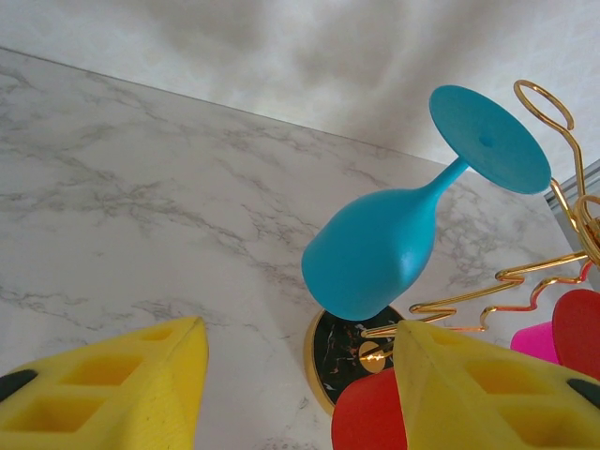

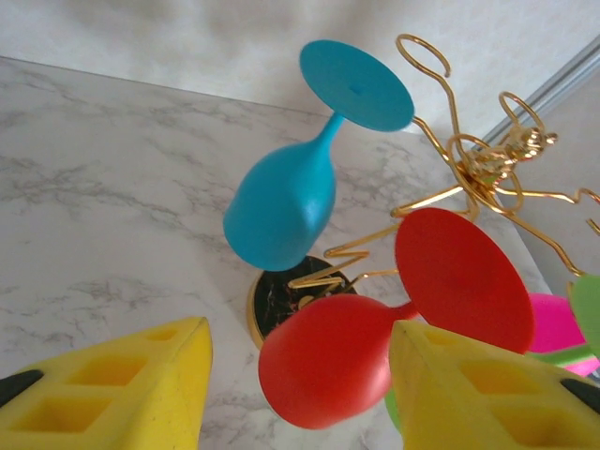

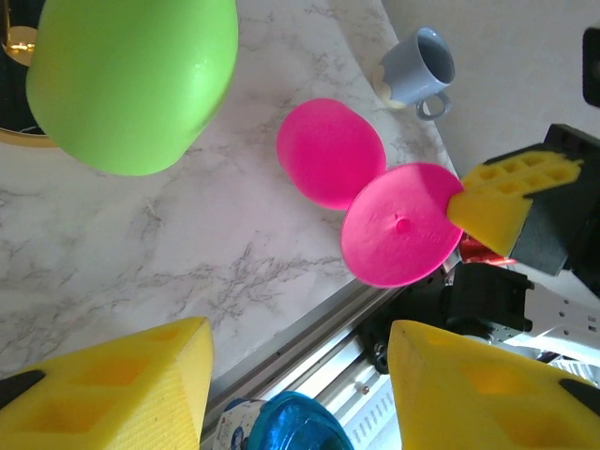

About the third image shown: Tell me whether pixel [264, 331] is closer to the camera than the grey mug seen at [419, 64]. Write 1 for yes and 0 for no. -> 1
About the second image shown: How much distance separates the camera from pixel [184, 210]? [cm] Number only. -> 47.7
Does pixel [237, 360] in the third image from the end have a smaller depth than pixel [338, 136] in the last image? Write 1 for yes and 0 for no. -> 0
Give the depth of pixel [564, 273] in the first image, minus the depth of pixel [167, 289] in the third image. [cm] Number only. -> 37.5
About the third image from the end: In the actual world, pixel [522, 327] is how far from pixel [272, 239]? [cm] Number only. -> 42.9
